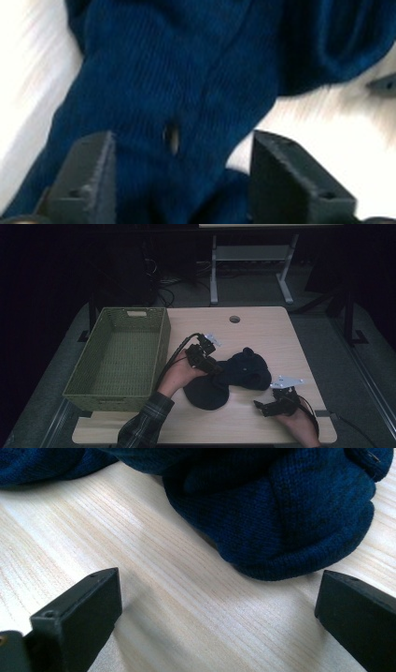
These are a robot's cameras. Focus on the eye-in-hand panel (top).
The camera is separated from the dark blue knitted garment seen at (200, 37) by 19.7 cm.
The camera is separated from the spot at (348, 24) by 20.5 cm.
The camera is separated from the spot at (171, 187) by 18.2 cm.
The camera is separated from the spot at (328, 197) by 7.7 cm.
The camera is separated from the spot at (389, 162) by 24.4 cm.
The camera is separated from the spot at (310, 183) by 8.0 cm.
